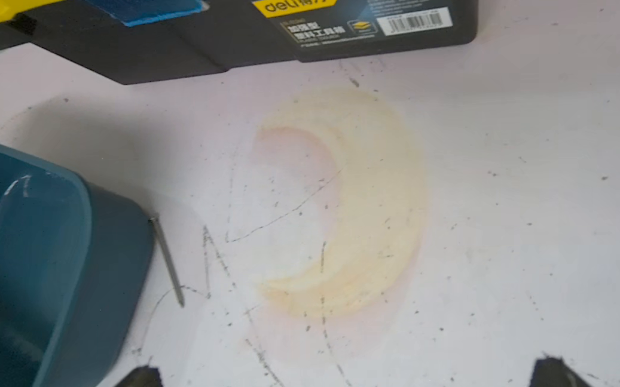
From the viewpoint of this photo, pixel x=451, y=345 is 22.4cm away.
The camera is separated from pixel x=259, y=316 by 28.4cm.
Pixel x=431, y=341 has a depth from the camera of 22.9cm.
